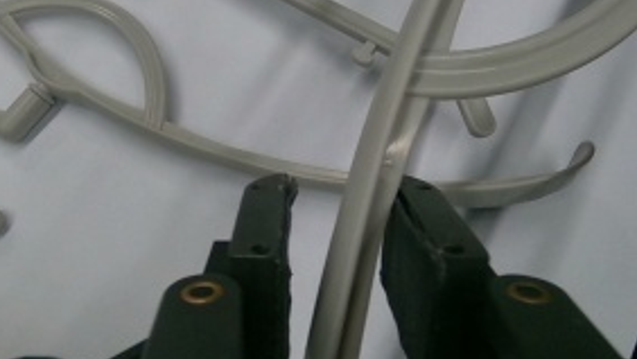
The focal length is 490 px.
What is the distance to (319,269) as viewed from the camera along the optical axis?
189mm

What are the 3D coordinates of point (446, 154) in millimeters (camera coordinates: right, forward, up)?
(51, 202, 10)

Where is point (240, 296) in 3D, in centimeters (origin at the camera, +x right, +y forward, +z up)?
(-1.2, 7.1, -1.7)

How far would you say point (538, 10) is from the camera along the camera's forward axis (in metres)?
0.23

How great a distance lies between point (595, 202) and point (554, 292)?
0.456 feet

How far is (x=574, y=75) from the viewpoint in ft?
0.70

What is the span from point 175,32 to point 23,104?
0.08m

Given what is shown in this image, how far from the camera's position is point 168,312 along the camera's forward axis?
2.60 inches

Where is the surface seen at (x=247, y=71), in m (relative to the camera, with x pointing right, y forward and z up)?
(-0.033, 0.223, 0.050)

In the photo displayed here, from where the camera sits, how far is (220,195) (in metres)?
0.20

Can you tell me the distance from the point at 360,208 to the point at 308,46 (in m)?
0.15

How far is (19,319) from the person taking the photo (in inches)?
7.34

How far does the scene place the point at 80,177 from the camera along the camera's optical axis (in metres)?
0.21

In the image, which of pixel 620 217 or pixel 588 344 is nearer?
pixel 588 344

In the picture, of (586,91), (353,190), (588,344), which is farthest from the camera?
(586,91)

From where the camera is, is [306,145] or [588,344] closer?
[588,344]

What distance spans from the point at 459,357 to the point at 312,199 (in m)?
0.12

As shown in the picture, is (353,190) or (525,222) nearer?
(353,190)

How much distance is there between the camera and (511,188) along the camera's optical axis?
0.622 ft

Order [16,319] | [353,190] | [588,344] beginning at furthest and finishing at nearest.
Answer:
[16,319] > [353,190] > [588,344]

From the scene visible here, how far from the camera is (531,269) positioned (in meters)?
0.18

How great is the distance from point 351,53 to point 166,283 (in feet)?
0.42

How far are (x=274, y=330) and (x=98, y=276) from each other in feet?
0.46
